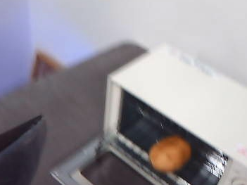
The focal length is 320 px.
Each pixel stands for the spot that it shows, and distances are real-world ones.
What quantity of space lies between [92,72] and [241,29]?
1.520 feet

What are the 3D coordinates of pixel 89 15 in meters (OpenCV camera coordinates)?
(-0.134, -0.306, 1.255)

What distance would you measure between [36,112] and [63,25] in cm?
65.1

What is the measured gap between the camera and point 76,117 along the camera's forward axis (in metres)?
0.850

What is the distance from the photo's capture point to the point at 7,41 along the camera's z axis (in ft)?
5.207

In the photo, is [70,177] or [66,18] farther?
[66,18]

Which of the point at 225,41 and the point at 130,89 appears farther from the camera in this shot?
the point at 225,41

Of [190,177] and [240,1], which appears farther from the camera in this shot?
[240,1]

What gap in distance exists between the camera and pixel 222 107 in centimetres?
62.6

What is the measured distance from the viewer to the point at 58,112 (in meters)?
0.858

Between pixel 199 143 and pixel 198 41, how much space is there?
0.420 metres

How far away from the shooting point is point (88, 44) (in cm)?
134.5

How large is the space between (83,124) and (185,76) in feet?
0.978

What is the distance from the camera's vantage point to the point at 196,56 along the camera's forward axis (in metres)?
0.986

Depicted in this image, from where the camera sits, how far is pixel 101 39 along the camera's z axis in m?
1.270

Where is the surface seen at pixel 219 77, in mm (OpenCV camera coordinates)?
(218, -33, 702)

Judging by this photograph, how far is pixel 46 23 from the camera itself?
4.886 ft
